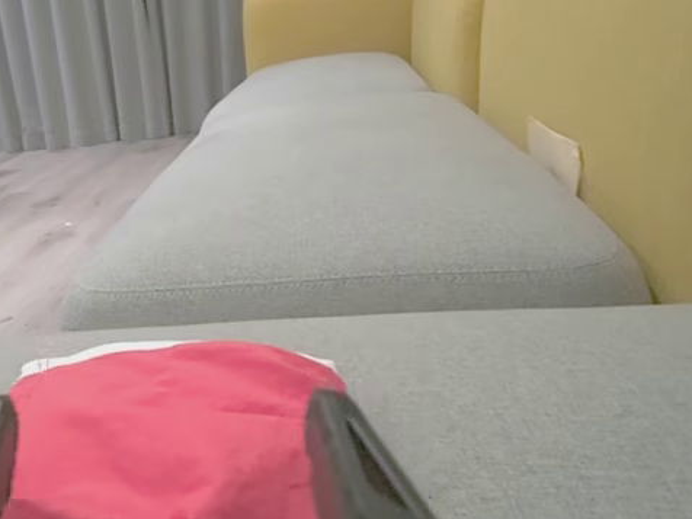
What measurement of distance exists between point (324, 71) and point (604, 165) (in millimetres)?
1512

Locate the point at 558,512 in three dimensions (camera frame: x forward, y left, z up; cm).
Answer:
(28.6, -7.8, -9.5)

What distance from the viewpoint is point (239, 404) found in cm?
27.4

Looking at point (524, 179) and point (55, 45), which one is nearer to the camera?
point (524, 179)

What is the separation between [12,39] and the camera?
372.2 cm

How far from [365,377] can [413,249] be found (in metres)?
0.330

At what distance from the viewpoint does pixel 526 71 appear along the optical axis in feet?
4.186

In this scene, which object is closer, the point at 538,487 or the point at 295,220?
the point at 538,487

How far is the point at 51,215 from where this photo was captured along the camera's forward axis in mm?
2384

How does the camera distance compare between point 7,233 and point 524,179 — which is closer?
point 524,179

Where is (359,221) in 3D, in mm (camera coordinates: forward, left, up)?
(752, -11, 36)

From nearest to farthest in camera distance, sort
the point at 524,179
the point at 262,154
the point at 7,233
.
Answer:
the point at 524,179, the point at 262,154, the point at 7,233

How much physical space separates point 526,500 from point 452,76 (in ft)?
5.357

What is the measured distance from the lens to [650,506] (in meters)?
0.293

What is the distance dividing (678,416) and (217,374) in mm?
206

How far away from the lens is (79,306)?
2.247 feet

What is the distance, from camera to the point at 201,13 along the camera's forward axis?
3.765 m

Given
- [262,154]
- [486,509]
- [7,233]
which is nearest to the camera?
[486,509]

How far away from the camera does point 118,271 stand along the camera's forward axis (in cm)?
70.9

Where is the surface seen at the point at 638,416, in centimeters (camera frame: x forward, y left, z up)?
(35.5, -12.7, -7.2)

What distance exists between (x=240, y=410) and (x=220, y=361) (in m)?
0.044

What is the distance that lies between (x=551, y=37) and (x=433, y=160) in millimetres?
286

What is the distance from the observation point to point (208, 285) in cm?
68.2
